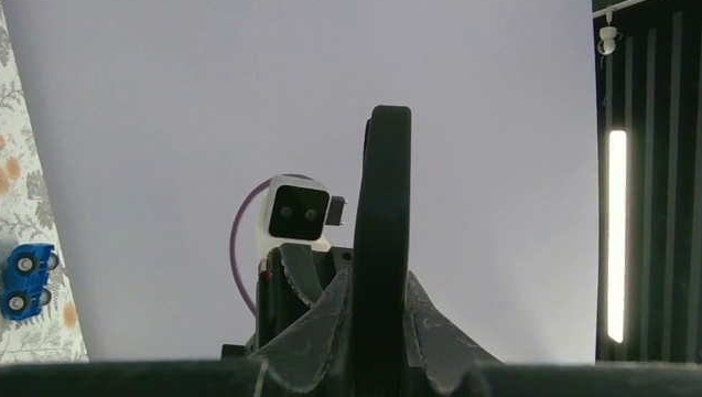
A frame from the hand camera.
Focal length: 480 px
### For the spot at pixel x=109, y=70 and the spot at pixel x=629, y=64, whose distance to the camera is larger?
spot at pixel x=629, y=64

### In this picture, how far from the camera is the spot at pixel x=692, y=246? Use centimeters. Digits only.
202.1

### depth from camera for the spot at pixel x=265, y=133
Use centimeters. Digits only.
80.9

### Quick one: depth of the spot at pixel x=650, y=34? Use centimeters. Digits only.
216.4

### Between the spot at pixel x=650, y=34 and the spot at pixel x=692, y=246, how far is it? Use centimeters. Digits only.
101.3

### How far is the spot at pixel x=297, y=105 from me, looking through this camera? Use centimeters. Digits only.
80.8

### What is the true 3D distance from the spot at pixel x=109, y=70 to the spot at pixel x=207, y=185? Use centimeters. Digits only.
22.7

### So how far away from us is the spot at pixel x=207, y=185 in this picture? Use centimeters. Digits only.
81.0

